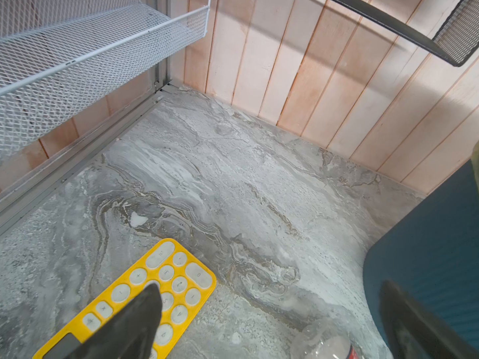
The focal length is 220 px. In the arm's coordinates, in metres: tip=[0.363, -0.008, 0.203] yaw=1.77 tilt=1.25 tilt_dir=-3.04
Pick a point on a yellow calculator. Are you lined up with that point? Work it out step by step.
Yellow calculator: at (167, 267)
Where the gripper would land, going straight down: (210, 356)
Gap right in the picture ~ -0.062 m
Gap up in the picture ~ 0.073 m
Picture right, in the arm's axes = (cos(yaw), sin(yaw)) = (cos(1.77), sin(1.77)) = (-0.198, 0.980)
Picture up, in the arm's axes = (-sin(yaw), cos(yaw)) = (-0.980, -0.198)
Move = gap right * picture right + gap up * picture up = -0.062 * (-0.198, 0.980) + 0.073 * (-0.980, -0.198) = (-0.059, -0.075) m
Target = tip + move = (0.363, -0.008) + (-0.059, -0.075) = (0.304, -0.083) m
Length of the move = sqrt((-0.059)**2 + (-0.075)**2) = 0.095 m
Lined up (within 0.02 m)? 0.095 >= 0.02, so no
